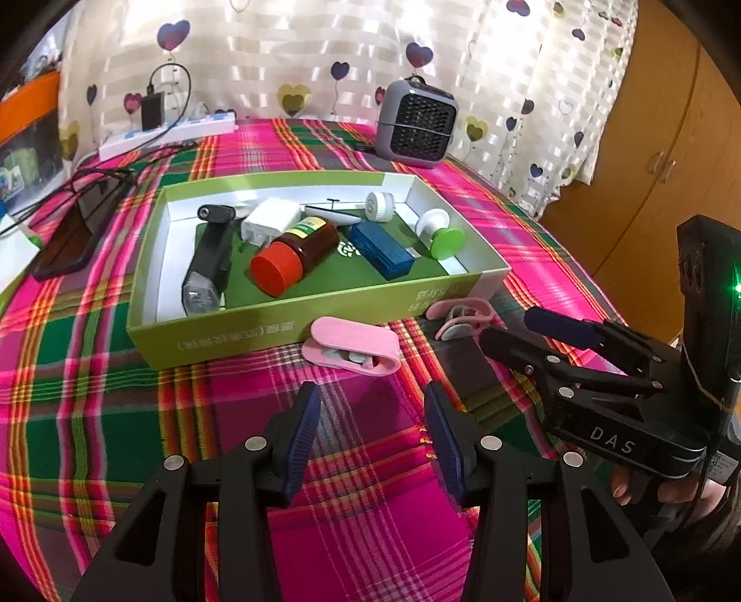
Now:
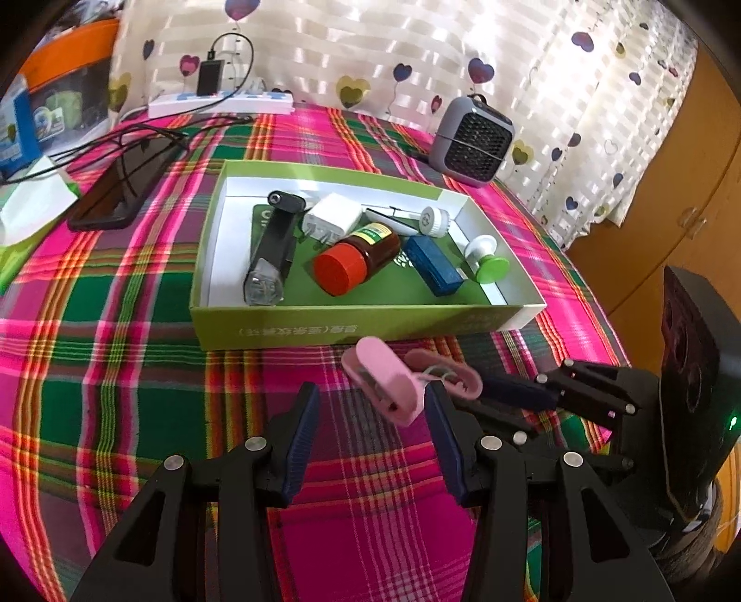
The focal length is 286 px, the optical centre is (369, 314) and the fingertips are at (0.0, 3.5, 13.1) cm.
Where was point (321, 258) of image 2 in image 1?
[255, 261]
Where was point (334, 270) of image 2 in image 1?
[268, 271]
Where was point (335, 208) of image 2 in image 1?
[271, 211]
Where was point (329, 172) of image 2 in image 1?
[265, 177]
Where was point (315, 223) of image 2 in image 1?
[252, 229]
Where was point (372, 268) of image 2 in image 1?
[308, 262]
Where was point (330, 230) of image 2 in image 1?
[268, 234]
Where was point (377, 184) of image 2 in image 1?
[316, 181]
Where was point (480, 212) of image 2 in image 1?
[429, 189]
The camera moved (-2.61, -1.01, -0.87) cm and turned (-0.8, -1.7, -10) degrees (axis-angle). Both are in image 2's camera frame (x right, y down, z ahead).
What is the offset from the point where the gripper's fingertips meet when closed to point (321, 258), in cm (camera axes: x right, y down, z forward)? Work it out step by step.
Same point in image 1: (255, 261)
Lens distortion: too large to triangulate
Estimated depth ≈ 15.7 cm
Right of the camera = (x - centre x) × depth / focal length = (321 - 369) × 15.7 / 286 = -2.6 cm
Down from the camera = (y - centre y) × depth / focal length = (258 - 314) × 15.7 / 286 = -3.1 cm
From the fingertips = (right, down, depth) - fingertips = (-2.6, -3.1, 15.7) - (0.0, 3.5, 13.1) = (-2.6, -6.6, 2.6) cm
Between the fingers? no
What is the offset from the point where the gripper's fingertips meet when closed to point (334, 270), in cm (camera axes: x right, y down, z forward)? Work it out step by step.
Same point in image 1: (268, 271)
Lens distortion: too large to triangulate
Estimated depth ≈ 15.7 cm
Right of the camera = (x - centre x) × depth / focal length = (334 - 369) × 15.7 / 286 = -1.9 cm
Down from the camera = (y - centre y) × depth / focal length = (270 - 314) × 15.7 / 286 = -2.4 cm
From the fingertips = (right, down, depth) - fingertips = (-1.9, -2.4, 15.7) - (0.0, 3.5, 13.1) = (-1.9, -5.9, 2.6) cm
Between the fingers? no
